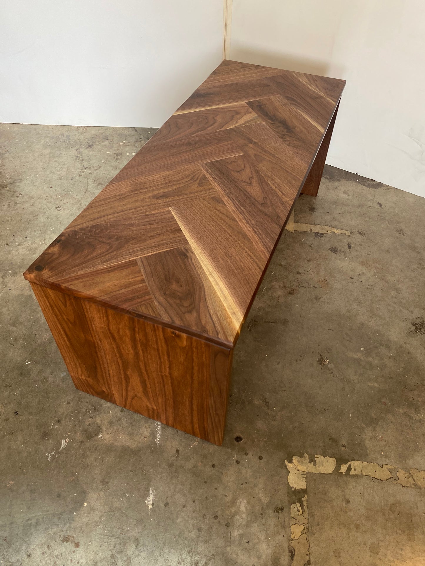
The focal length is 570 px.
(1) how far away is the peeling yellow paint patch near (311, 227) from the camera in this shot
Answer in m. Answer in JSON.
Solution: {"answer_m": 1.97}
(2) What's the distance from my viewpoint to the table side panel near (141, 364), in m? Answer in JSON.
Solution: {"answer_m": 1.28}
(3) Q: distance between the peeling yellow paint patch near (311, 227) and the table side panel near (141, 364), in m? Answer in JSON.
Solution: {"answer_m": 0.94}
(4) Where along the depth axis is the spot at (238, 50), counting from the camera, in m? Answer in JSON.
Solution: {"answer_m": 2.11}
